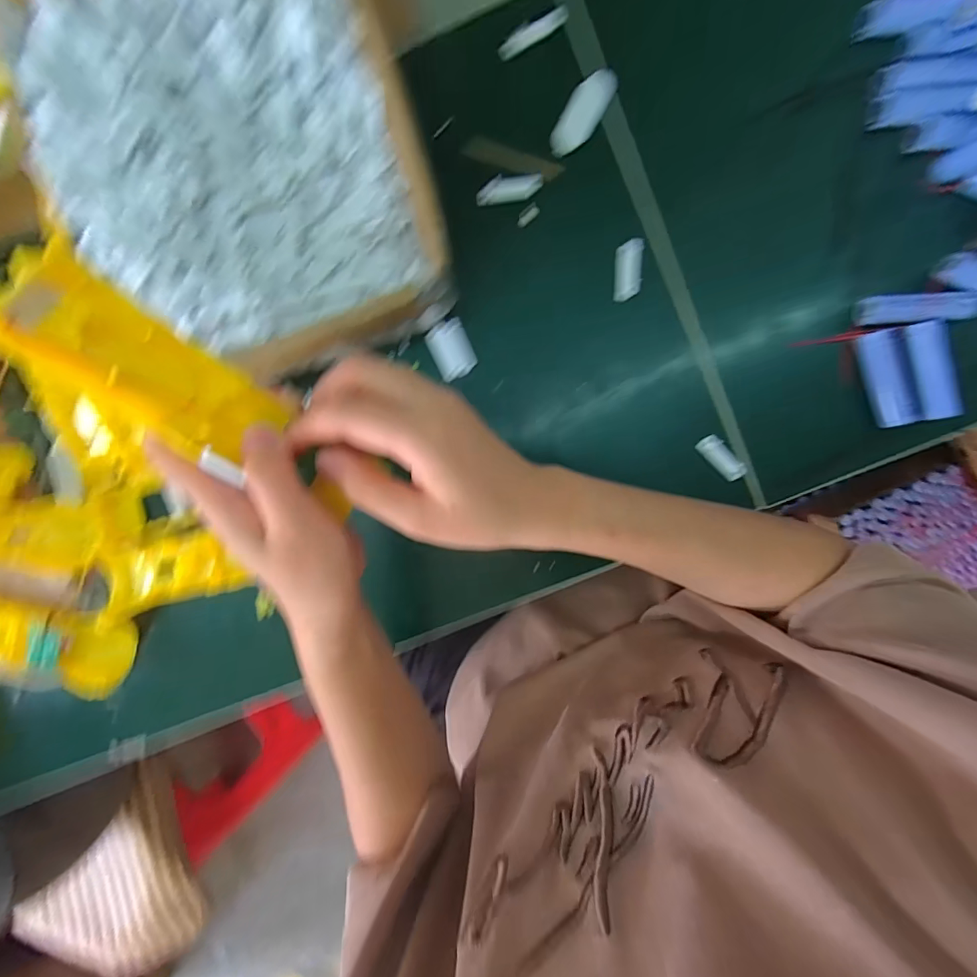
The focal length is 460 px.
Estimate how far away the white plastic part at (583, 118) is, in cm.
31.7
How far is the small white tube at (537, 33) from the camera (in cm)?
31.9
